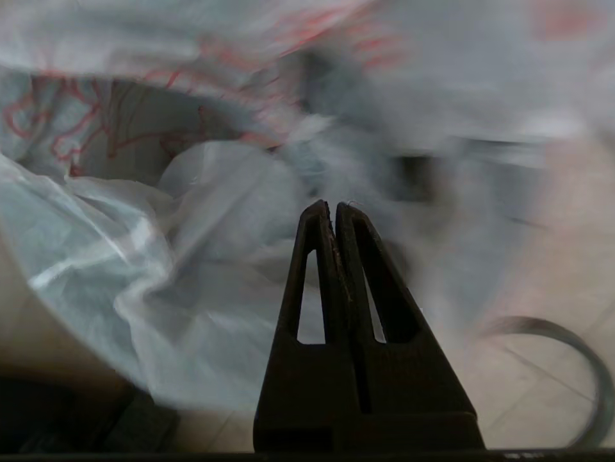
[INFO] distance from camera to pixel (572, 244) (mm): 457
[INFO] pixel (64, 376) range from camera (mm): 555
[INFO] lens-to-pixel (539, 289) distance (mm): 479
[INFO] range to pixel (532, 309) (mm): 488
[INFO] depth reading for pixel (52, 385) (mm): 521
[INFO] sensor-to-pixel (59, 205) distance (mm): 183
[INFO] pixel (532, 309) to pixel (64, 376) straight line (mm): 616
[INFO] pixel (14, 176) distance from viewpoint (mm): 175
